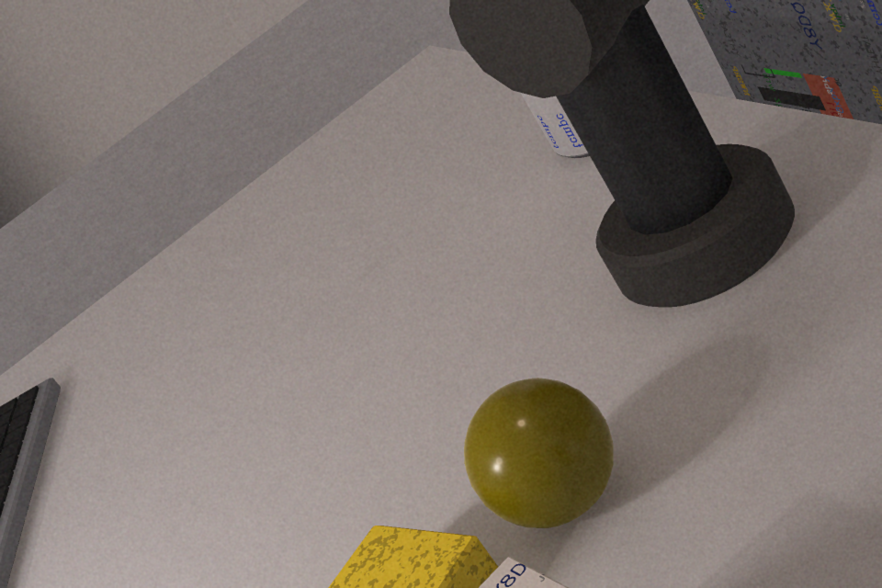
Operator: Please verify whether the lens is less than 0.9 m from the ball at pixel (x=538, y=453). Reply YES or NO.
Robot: YES
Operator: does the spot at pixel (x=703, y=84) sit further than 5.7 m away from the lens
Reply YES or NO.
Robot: NO
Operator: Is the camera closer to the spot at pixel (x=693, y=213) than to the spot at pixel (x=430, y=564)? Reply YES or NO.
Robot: NO
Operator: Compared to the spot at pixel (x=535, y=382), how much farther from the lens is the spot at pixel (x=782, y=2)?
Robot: 0.644 m
